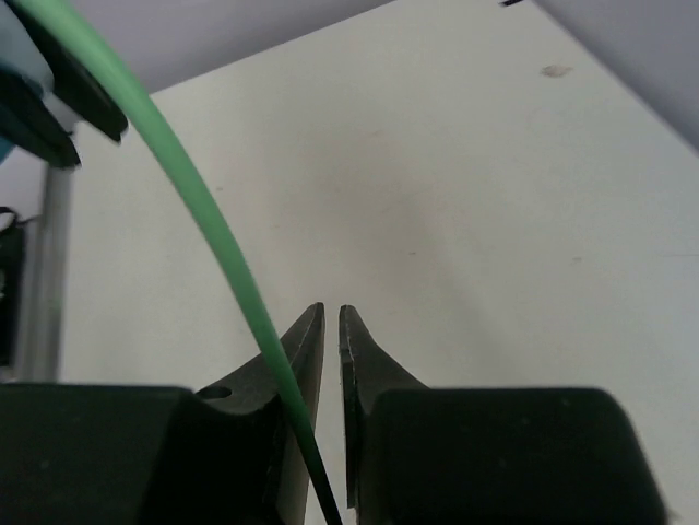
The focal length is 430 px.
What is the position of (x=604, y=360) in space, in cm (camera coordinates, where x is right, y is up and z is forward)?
(21.1, -7.6, 35.1)

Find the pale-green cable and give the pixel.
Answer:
[208, 219]

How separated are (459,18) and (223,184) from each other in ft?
1.345

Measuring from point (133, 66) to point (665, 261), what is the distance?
74.2 cm

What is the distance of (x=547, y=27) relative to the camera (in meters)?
0.559

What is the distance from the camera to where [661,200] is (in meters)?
0.409

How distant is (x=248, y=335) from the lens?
16.83 inches

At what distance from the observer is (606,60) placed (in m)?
0.514

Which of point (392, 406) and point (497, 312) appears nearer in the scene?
point (392, 406)

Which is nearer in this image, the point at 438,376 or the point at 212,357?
the point at 438,376

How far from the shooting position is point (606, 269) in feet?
1.271

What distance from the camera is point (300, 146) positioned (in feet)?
1.779

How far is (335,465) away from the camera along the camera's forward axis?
353 millimetres

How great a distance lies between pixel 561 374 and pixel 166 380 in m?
0.364

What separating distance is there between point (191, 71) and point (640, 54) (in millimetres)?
623

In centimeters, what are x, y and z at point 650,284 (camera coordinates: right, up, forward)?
(26.5, -1.4, 37.3)

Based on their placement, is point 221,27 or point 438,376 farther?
point 221,27

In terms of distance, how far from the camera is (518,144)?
47.6 centimetres
